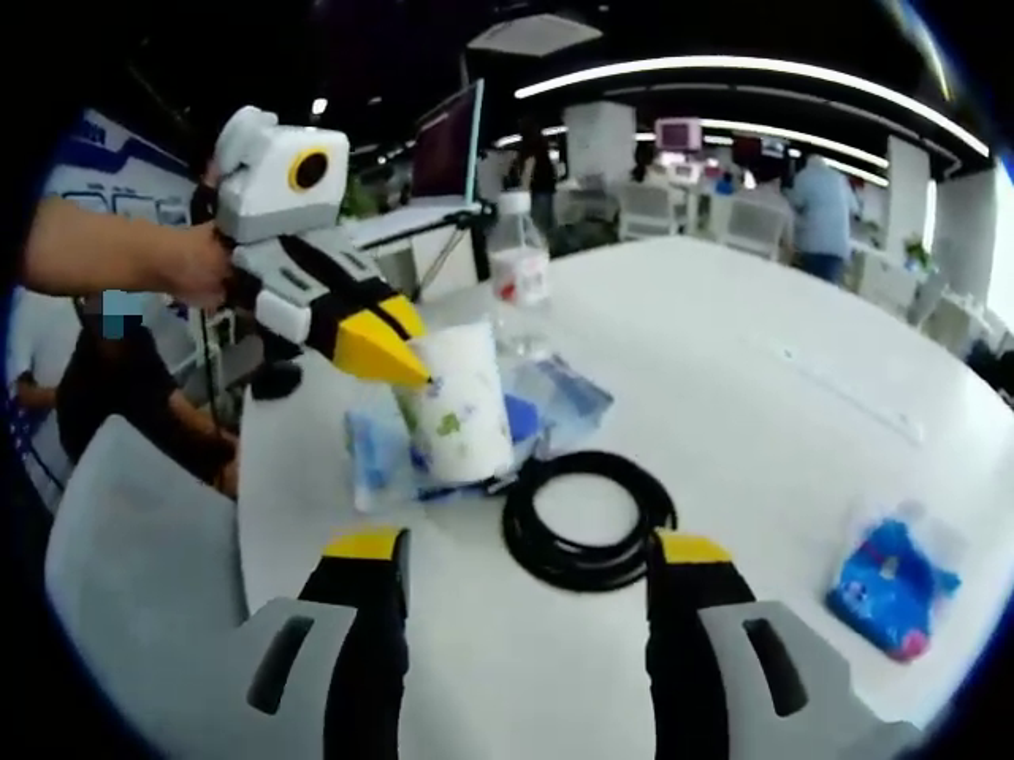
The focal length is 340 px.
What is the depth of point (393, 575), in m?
0.07
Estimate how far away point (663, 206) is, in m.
2.29
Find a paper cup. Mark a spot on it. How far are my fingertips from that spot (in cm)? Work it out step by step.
Where the fingertips would meet: pixel (549, 522), depth ≈ 12.8 cm
Paper cup: pixel (455, 418), depth ≈ 16.5 cm
Forward = object depth − fingertip depth = 16.5 − 12.8 = 3.7 cm
Right of the fingertips ≈ -4.4 cm
Down from the fingertips ≈ -3.9 cm
Total distance = √(forward² + right² + down²) = √(3.7² + (-4.4)² + (-3.9)²) = 6.9 cm
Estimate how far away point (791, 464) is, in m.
0.21
